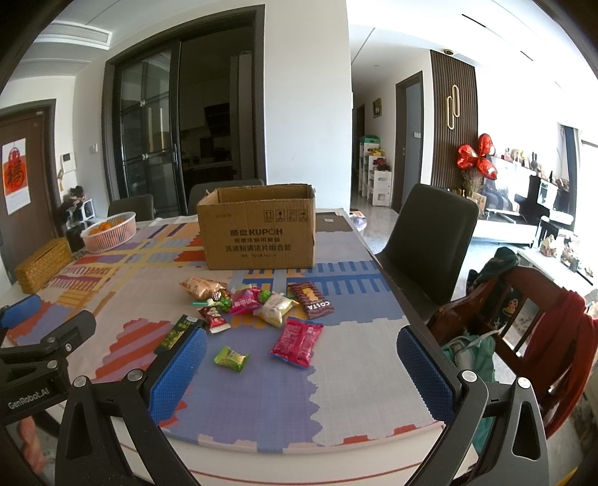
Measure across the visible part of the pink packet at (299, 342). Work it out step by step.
Actual size ≈ 4.6 cm
Edges: (280, 335), (313, 347)
Apparent size = √((313 − 280)² + (347 − 335)²) = 35 px
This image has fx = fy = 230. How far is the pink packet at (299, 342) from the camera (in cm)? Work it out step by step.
Depth = focal length × actual size / apparent size = 230 × 4.6 / 35 = 30.2 cm
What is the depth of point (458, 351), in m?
0.406
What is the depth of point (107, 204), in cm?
156.1
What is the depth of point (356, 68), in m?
2.702
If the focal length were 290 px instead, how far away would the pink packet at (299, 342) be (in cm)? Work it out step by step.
Depth = focal length × actual size / apparent size = 290 × 4.6 / 35 = 38.1 cm
